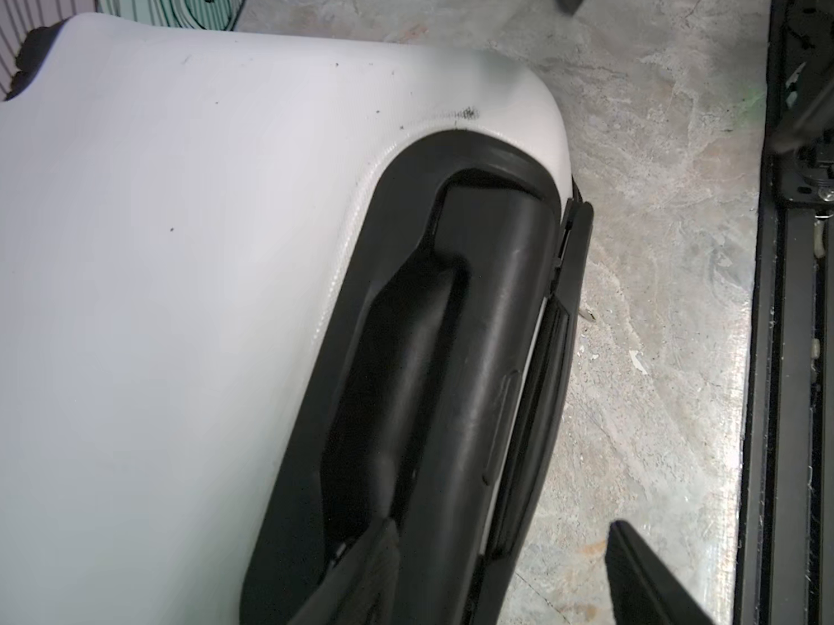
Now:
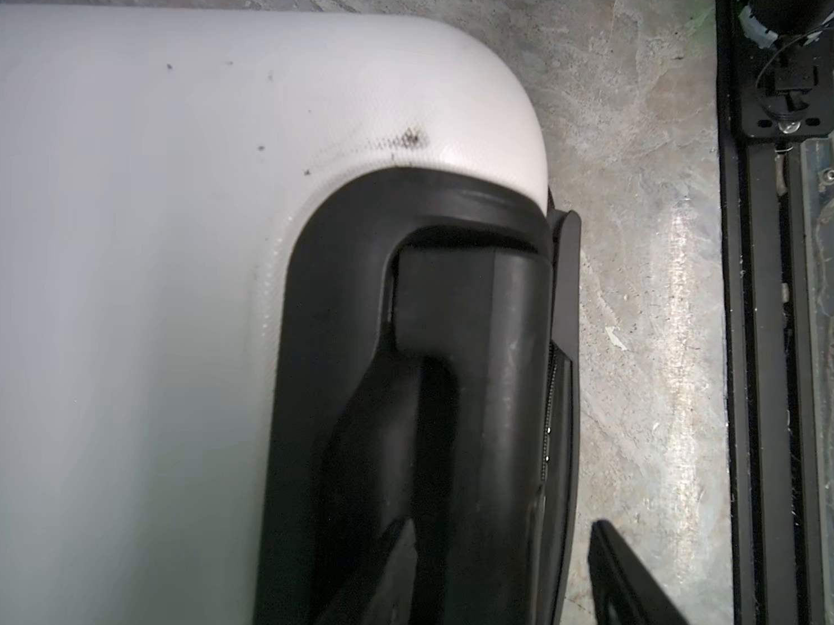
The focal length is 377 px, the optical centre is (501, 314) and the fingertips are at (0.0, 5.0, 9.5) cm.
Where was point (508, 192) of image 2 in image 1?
[529, 158]
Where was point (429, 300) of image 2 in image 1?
[461, 219]
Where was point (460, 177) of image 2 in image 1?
[497, 141]
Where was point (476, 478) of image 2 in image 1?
[469, 339]
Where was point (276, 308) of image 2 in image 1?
[365, 203]
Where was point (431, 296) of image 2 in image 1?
[463, 216]
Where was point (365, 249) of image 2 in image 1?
[427, 176]
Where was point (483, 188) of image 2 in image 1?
[512, 150]
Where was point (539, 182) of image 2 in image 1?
[555, 160]
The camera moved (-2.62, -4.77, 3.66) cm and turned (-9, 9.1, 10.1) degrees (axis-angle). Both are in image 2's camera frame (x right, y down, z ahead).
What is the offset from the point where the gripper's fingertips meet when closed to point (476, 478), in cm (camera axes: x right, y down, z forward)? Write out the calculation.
In image 1: (469, 339)
Lens distortion: small
With the camera's turn undone = (469, 339) rotated by (9, -9.1, -10.1) degrees = (407, 290)
Shift in y = 290 - 478 = -188 px
Pixels from centre = 290 - 314 = -24 px
Depth = (focal length * move down - pixels from centre * move ahead) / shift = (377 * (-4.77) - (-24) * 3.66) / (-188) = (-1798.29 - (-87.84)) / (-188) = -1710.45 / (-188) = 9.1 cm
Right of the camera ≈ -0.6 cm
Down from the camera ≈ 3.7 cm
Offset = (right, down, depth) - fingertips = (-0.6, 3.7, 9.1) - (0.0, 5.0, 9.5) = (-0.6, -1.3, -0.4) cm
Between the fingers? maybe
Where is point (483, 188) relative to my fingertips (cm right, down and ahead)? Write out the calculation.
In image 1: (512, 150)
Lens distortion: small, but non-square pixels can throw off triangulation
Depth by eye ≈ 10.9 cm
Right of the camera ≈ -0.5 cm
Down from the camera ≈ -3.4 cm
Offset = (right, down, depth) - fingertips = (-0.5, -3.4, 10.9) - (0.0, 5.0, 9.5) = (-0.5, -8.4, 1.4) cm
Between the fingers? no
